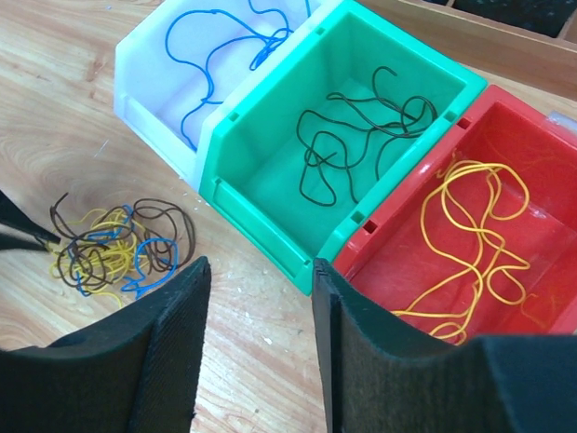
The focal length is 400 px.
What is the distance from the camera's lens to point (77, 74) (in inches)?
16.42

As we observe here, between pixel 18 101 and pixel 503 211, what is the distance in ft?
1.586

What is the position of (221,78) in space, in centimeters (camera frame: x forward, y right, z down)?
(38.2, -6.4, -13.2)

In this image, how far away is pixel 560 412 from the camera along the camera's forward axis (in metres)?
0.031

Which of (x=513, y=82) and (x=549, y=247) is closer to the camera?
(x=549, y=247)

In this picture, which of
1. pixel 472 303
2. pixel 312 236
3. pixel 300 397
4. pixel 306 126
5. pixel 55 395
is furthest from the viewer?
pixel 306 126

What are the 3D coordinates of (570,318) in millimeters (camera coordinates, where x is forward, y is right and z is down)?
(213, 149, 54)

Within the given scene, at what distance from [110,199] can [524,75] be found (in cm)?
37.3

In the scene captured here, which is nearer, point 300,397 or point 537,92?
point 300,397

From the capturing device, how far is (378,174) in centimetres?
31.1

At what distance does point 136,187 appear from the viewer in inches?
14.43

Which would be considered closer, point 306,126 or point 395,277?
point 395,277

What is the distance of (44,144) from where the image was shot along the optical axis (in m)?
0.398

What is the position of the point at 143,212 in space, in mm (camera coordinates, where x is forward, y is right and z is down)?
(358, -131, -3)

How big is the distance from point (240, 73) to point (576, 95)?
0.930 ft

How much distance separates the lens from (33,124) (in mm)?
408

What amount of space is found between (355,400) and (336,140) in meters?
0.297

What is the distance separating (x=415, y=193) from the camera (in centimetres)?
24.7

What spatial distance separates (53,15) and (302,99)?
13.34 inches

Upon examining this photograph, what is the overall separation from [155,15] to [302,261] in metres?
0.231

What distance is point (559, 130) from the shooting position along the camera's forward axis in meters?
0.240

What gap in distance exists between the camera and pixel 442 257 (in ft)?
0.997

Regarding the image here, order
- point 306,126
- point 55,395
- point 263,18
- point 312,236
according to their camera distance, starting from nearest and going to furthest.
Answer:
point 55,395, point 312,236, point 306,126, point 263,18
